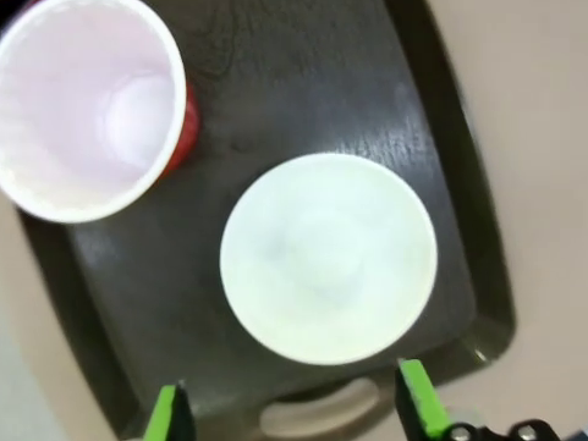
The spot at column 23, row 166 or the bowl located at column 328, row 257: which one is nearer the camera?
The spot at column 23, row 166.
Give me the depth of the tray located at column 290, row 38. I need it in centimeters. No need to be exact.
26 cm.
please estimate depth for the spot at column 208, row 58
I need it in centimeters. No need to be exact.
26 cm.
Please tell me the depth of the spot at column 240, row 87 as seen from the camera. I need it in centimeters. No need to be exact.
26 cm.
How far off is the spot at column 441, row 29 from whoever took this picture, in centimeters? No need to be exact.
27 cm.
The bowl located at column 328, row 257 is how far from the spot at column 240, row 87, in centimeters? No need to be exact.
12 cm.
How far is the spot at column 203, row 145 from where the picture was taken, in centimeters? No need to be exact.
26 cm.
